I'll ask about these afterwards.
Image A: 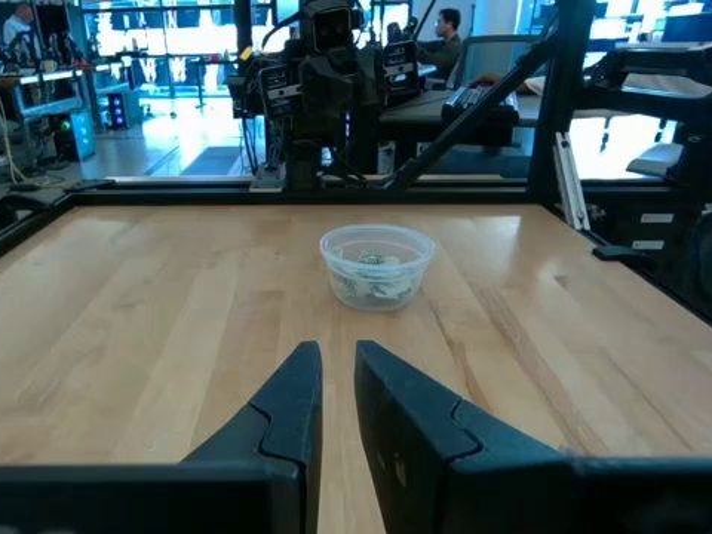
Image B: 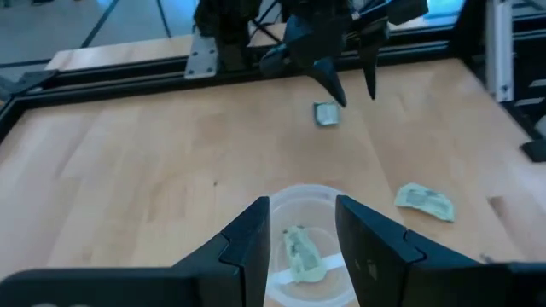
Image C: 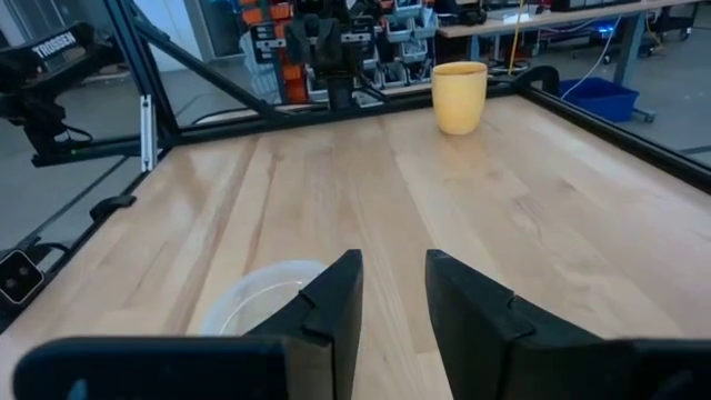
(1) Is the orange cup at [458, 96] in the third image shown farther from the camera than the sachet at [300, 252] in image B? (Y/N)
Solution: Y
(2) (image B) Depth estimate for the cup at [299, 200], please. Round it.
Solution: about 26 centimetres
